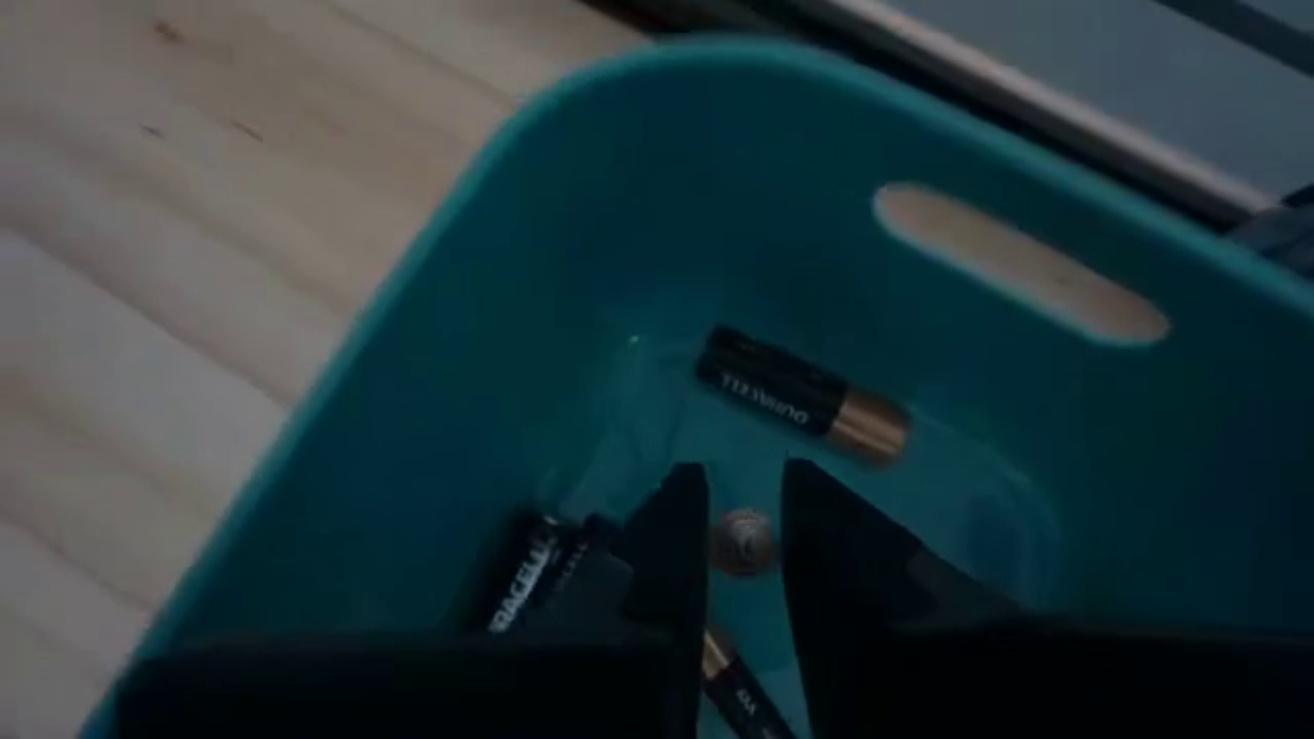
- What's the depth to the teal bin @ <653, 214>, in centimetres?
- about 11.9 centimetres
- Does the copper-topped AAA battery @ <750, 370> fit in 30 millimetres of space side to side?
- yes
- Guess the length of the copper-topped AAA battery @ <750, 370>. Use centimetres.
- about 4.8 centimetres
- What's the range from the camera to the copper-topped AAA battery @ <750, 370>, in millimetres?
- about 148 millimetres
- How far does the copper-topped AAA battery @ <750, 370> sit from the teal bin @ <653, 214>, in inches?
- about 1.8 inches
